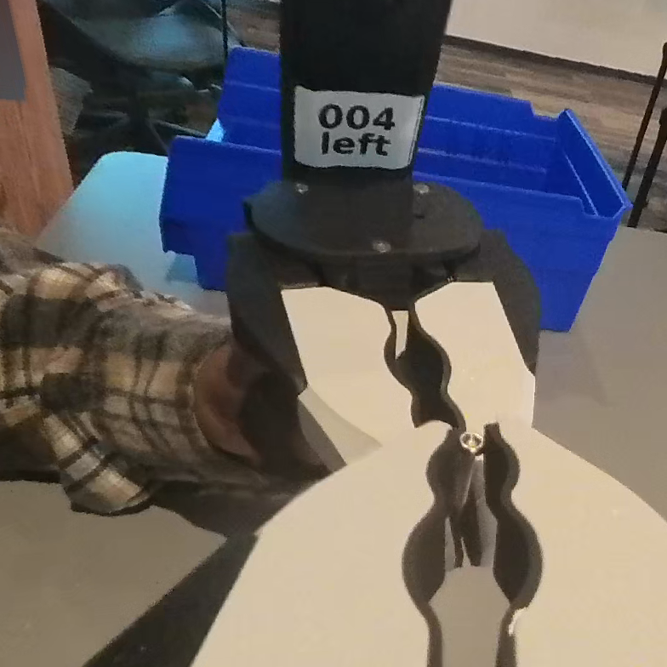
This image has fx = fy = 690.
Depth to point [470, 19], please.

It's 4685 millimeters away.

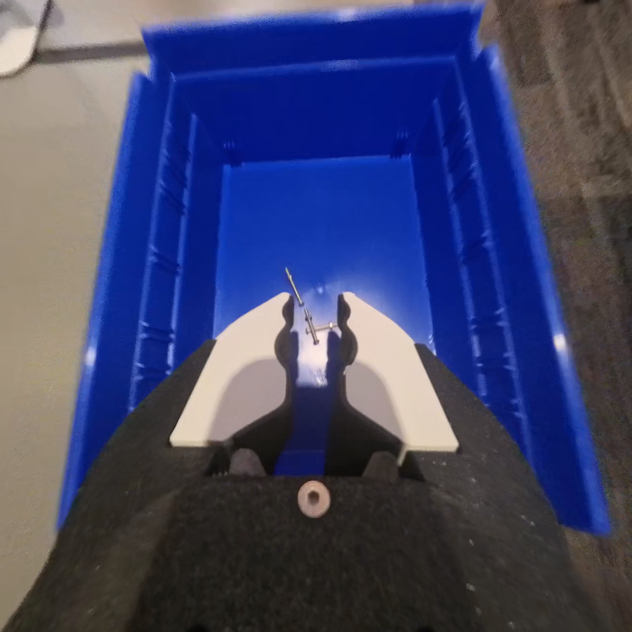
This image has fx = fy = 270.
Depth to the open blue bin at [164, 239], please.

It's 172 millimeters away.

